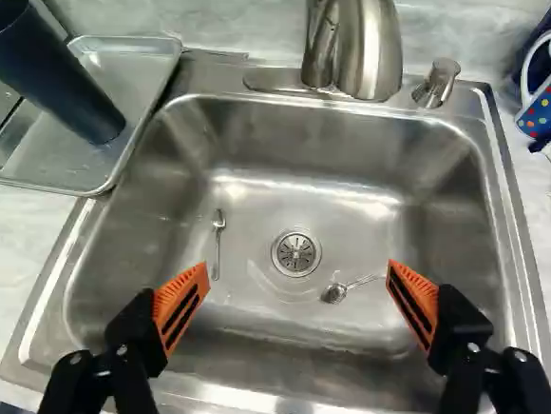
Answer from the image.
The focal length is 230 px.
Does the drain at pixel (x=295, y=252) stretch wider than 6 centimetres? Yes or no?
yes
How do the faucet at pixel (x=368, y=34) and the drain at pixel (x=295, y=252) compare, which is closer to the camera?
The faucet, it seems.
